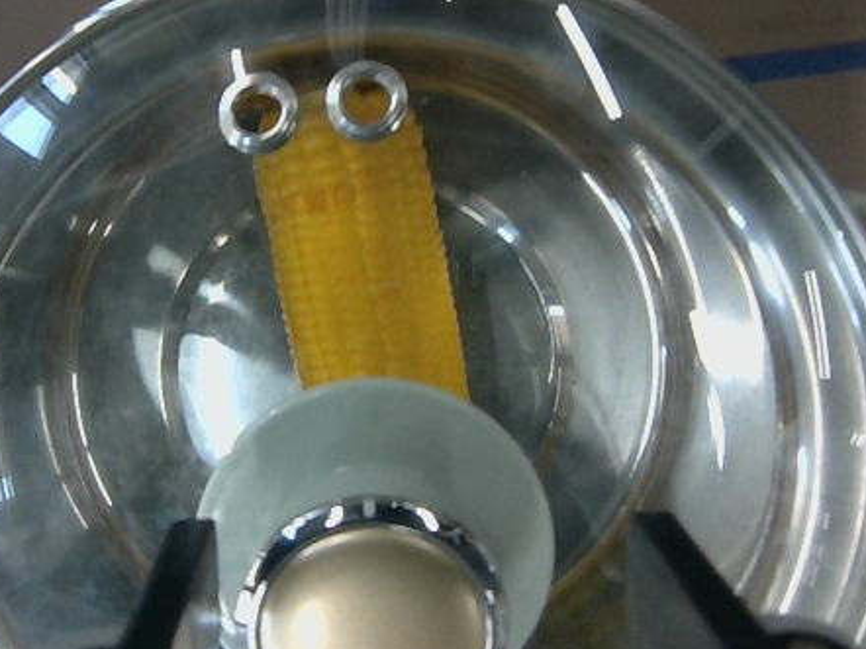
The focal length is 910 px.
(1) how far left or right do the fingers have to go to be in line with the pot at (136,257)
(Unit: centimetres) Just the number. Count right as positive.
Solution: -7.6
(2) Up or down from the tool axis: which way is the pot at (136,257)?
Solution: up
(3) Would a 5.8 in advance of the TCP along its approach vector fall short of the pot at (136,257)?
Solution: no
